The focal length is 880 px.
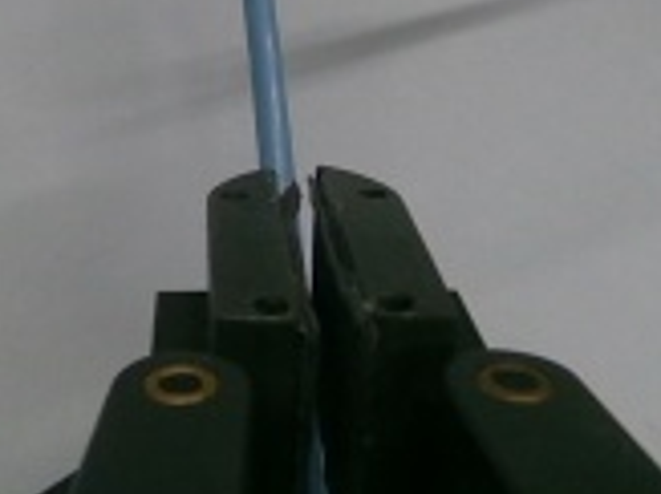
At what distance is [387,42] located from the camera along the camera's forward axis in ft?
0.58

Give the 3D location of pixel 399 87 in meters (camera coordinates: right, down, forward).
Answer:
(0.013, -0.031, 0.173)

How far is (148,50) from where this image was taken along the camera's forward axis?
0.16m

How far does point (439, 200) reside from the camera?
16.3 cm

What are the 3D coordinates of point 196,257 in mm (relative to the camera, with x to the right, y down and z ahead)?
(-23, 2, 146)

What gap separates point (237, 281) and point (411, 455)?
2.2 cm

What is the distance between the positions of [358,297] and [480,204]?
0.09 m

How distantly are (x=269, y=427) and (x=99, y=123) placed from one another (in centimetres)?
9.1

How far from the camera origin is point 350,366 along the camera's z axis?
80 millimetres

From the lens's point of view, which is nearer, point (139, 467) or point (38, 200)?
point (139, 467)

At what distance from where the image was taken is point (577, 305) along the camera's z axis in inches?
6.31

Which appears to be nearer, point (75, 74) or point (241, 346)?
point (241, 346)

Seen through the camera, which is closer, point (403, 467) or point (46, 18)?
point (403, 467)

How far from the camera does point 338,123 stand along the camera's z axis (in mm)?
165

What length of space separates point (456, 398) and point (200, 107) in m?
0.10

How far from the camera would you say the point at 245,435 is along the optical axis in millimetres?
66

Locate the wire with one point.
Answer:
[269,91]

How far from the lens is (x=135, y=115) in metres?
0.15
